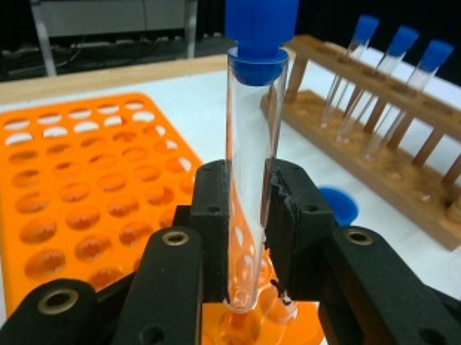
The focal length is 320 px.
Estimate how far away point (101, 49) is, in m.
2.022
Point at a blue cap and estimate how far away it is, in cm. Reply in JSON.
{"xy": [439, 49], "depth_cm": 23.4}
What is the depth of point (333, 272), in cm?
6.9
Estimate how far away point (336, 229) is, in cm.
7.5
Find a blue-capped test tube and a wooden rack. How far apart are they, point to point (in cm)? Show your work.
Blue-capped test tube: at (366, 23), depth ≈ 27.0 cm
Wooden rack: at (448, 208), depth ≈ 26.9 cm
Difference in the image plane ≈ 17.1 cm
Depth difference = 27.0 − 26.9 = 0.1 cm
Straight-line distance = √(difference in the image plane² + depth difference²) = √(17.1² + 0.1²) = 17.1 cm
